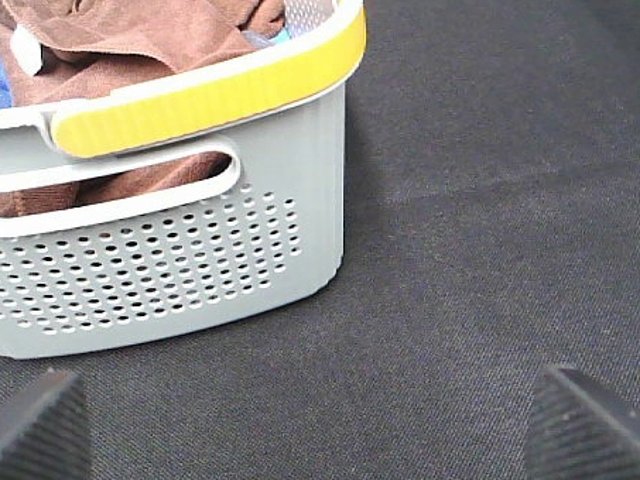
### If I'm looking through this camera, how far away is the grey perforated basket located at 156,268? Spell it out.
thirty-seven centimetres

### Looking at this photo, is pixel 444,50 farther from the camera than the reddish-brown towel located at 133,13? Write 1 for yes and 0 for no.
1

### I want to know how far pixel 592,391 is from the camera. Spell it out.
eleven centimetres

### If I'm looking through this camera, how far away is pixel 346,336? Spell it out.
forty-two centimetres

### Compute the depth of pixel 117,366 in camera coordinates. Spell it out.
forty-two centimetres

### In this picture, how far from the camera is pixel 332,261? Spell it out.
forty-three centimetres

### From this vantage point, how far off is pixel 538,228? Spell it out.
forty-seven centimetres

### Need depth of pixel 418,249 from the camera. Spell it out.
forty-six centimetres

